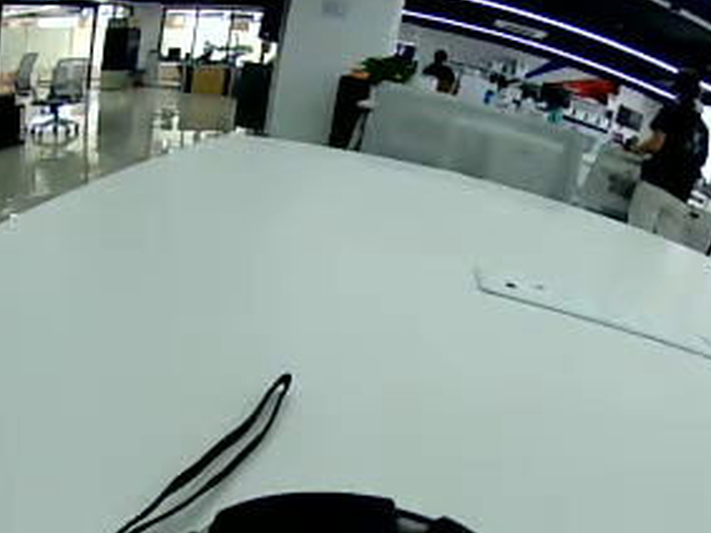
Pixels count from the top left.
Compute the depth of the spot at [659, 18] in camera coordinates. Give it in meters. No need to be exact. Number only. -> 4.73
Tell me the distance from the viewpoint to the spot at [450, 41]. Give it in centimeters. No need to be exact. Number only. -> 605
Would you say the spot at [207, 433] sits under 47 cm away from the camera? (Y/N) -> Y.
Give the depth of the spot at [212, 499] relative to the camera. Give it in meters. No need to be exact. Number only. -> 0.18
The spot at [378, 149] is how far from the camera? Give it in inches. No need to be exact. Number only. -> 43
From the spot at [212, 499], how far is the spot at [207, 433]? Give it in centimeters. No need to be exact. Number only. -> 4
